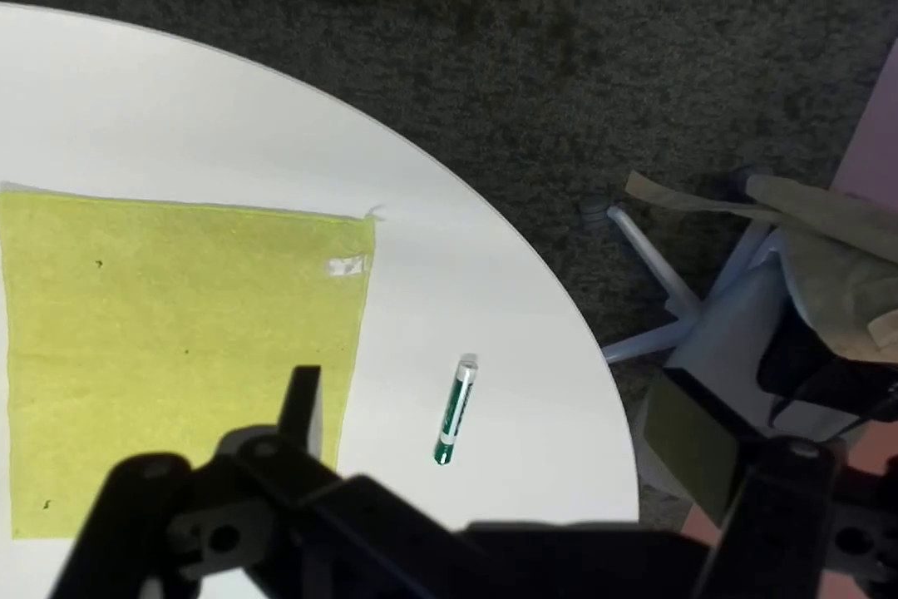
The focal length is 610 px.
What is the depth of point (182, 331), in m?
0.572
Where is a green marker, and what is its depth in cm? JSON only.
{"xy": [466, 364], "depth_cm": 63.5}
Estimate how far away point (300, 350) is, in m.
0.598
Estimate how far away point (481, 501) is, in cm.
70.9
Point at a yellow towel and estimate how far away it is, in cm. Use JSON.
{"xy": [175, 298], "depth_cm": 55.9}
